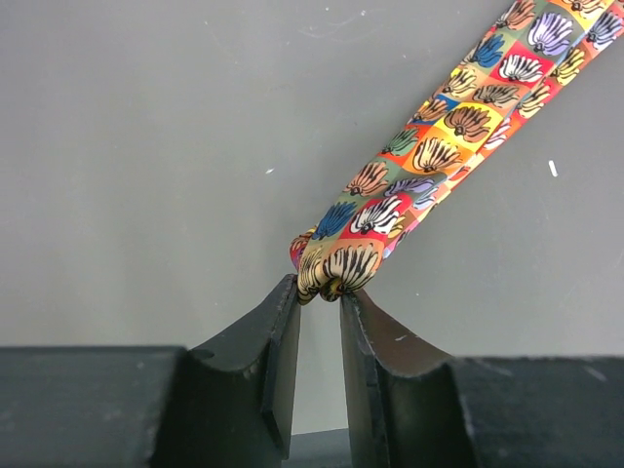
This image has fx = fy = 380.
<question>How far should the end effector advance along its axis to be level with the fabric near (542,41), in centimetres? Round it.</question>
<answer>Close to 8 cm.</answer>
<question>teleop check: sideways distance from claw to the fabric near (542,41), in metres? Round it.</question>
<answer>0.10 m right or so.</answer>
